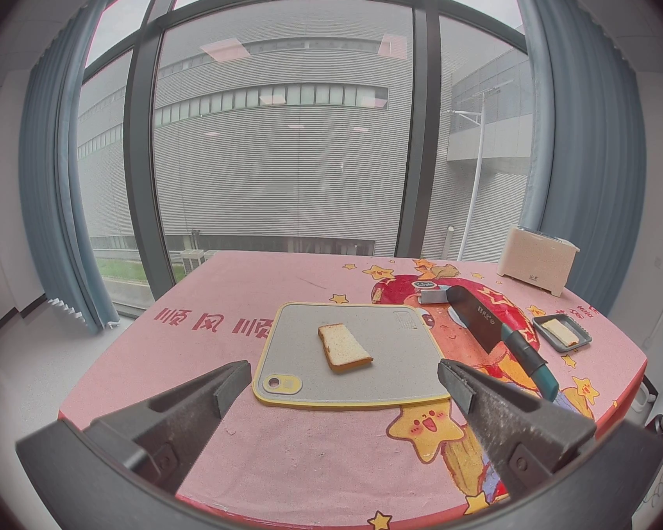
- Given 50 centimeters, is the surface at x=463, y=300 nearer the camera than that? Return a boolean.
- true
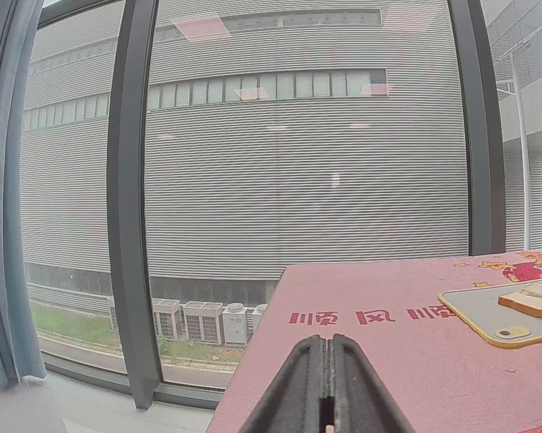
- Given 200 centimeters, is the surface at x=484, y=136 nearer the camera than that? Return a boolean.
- true
